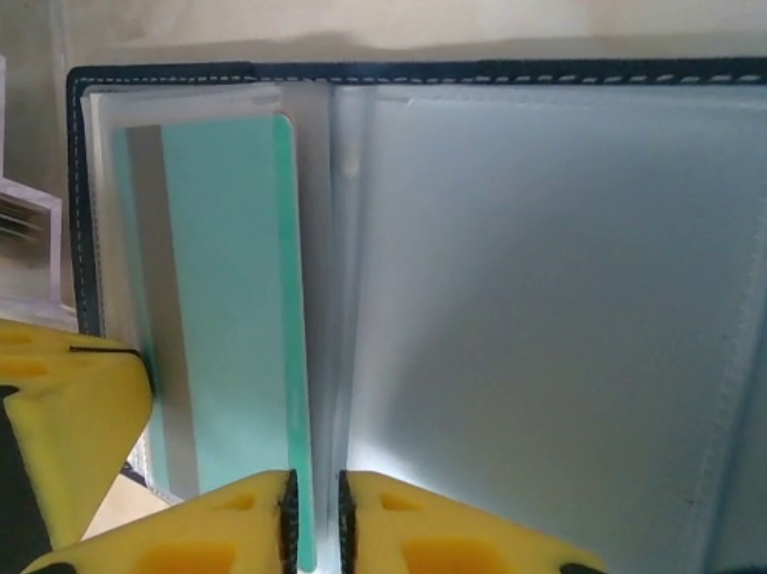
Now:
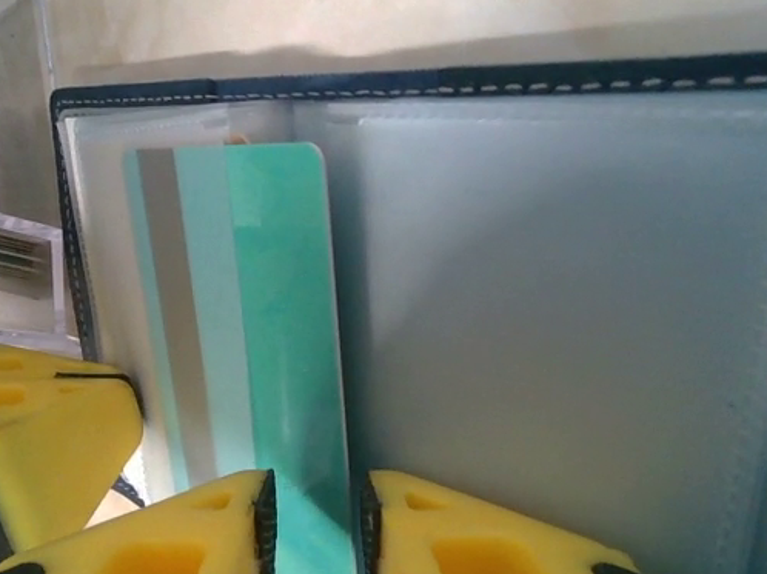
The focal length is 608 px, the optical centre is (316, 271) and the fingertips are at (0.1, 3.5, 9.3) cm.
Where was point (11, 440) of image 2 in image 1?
[48, 410]
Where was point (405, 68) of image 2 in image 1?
[443, 59]
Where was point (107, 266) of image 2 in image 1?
[119, 241]
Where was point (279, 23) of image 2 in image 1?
[316, 8]
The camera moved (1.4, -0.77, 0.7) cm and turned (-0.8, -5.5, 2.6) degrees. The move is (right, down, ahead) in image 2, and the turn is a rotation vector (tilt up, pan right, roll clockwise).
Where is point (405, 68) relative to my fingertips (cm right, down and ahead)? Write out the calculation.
Same point in image 1: (443, 59)
Lens distortion: small
Without the rotation = (443, 59) rotated by (0.8, 5.5, -2.6) degrees = (496, 37)
Shift in x = 496 - 405 = 91 px
Pixels from centre = 496 - 316 = 180 px
Depth = (focal length × move right - pixels from centre × move ahead) / shift = (608 × 1.4 - 180 × 0.7) / 91 = (851.2 - 126) / 91 = 725.2 / 91 = 8.0 cm
Right of the camera = (x - centre x) × depth / focal length = (405 - 316) × 8.0 / 608 = 1.2 cm
Down from the camera = (y - centre y) × depth / focal length = (68 - 271) × 8.0 / 608 = -2.7 cm
From the fingertips = (right, down, depth) - fingertips = (1.2, -2.7, 8.0) - (0.1, 3.5, 9.3) = (1.1, -6.2, -1.3) cm
Between the fingers? no
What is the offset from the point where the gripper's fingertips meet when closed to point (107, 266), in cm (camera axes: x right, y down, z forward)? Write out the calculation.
Same point in image 1: (119, 241)
Lens distortion: small
Without the rotation = (119, 241) rotated by (0.8, 5.5, -2.6) degrees = (180, 241)
Shift in x = 180 - 107 = 73 px
Pixels from centre = 180 - 316 = -136 px
Depth = (focal length × move right - pixels from centre × move ahead) / shift = (608 × 1.4 - (-136) × 0.7) / 73 = (851.2 - (-95.2)) / 73 = 946.4 / 73 = 13.0 cm
Right of the camera = (x - centre x) × depth / focal length = (107 - 316) × 13.0 / 608 = -4.5 cm
Down from the camera = (y - centre y) × depth / focal length = (266 - 271) × 13.0 / 608 = -0.1 cm
From the fingertips = (right, down, depth) - fingertips = (-4.5, -0.1, 13.0) - (0.1, 3.5, 9.3) = (-4.6, -3.6, 3.7) cm
Between the fingers? no
